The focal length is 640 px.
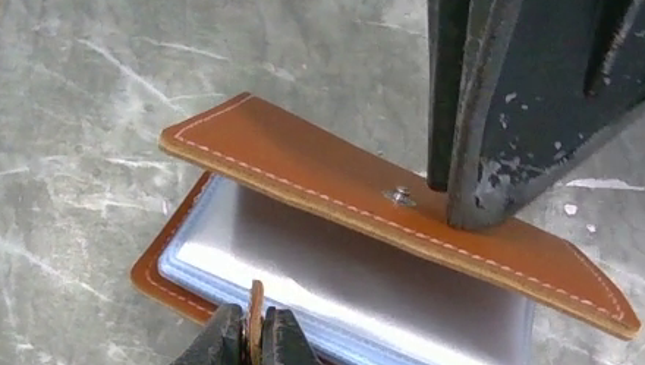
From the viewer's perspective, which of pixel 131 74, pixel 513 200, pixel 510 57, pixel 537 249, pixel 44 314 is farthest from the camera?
pixel 131 74

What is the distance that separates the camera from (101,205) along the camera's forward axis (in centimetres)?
20.0

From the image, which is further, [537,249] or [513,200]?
[537,249]

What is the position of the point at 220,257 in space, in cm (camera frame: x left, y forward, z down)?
(2.6, 15.9, 1.9)

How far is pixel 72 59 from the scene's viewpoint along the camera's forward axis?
0.21 m

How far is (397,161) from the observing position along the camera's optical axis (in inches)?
8.30

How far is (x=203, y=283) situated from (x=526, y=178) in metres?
0.08

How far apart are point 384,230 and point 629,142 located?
124 millimetres

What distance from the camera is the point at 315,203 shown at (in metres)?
0.13

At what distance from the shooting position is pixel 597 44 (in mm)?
121

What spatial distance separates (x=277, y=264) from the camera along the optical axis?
161 millimetres

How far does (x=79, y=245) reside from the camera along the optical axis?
0.645 feet

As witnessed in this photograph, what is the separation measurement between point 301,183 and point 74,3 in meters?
0.13

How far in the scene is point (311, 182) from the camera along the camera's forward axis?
0.14m

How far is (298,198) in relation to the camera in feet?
0.44

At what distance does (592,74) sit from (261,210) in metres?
0.08

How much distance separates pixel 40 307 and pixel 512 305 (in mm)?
142

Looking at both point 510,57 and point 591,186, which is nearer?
point 510,57

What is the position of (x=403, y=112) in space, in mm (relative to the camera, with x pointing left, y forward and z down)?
(-26, 216, -23)

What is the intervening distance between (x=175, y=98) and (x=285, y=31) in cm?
4.4

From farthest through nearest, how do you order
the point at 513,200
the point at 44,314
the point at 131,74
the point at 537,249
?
the point at 131,74
the point at 44,314
the point at 537,249
the point at 513,200

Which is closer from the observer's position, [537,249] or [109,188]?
[537,249]

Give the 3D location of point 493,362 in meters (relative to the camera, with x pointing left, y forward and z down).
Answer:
(-0.044, 0.166, 0.047)
